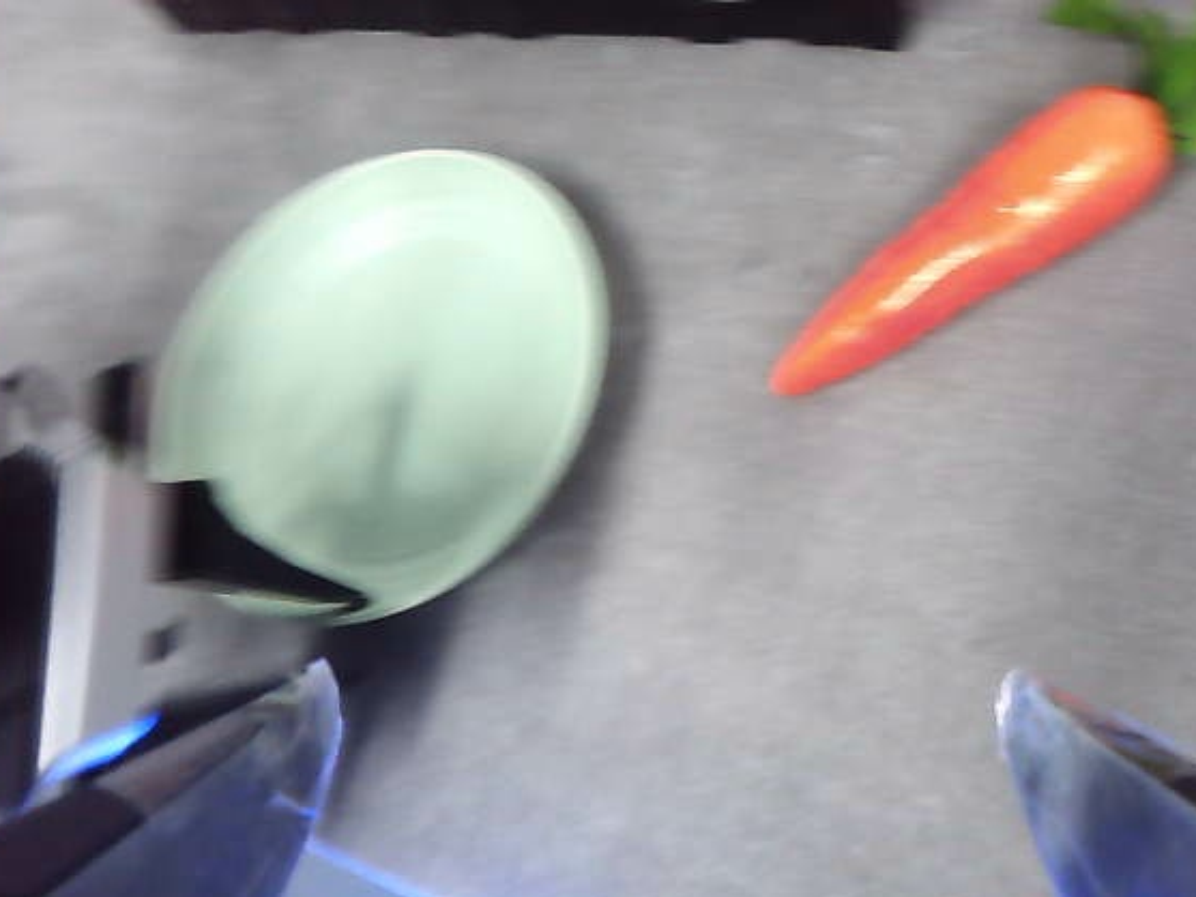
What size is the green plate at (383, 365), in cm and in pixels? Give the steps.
Physical span ≈ 20.0 cm
Edges: (343, 624), (410, 152)
Span in pixels = √((410 - 343)² + (624 - 152)²) = 477 px
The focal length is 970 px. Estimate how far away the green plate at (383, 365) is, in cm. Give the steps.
Distance from the camera = focal length × physical span / span in pixels = 970 × 20.0 / 477 = 40.7 cm
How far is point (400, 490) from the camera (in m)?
0.390
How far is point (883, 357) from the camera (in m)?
0.339
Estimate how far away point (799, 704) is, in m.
0.315
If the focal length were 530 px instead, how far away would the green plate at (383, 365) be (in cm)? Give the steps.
Distance from the camera = focal length × physical span / span in pixels = 530 × 20.0 / 477 = 22.2 cm
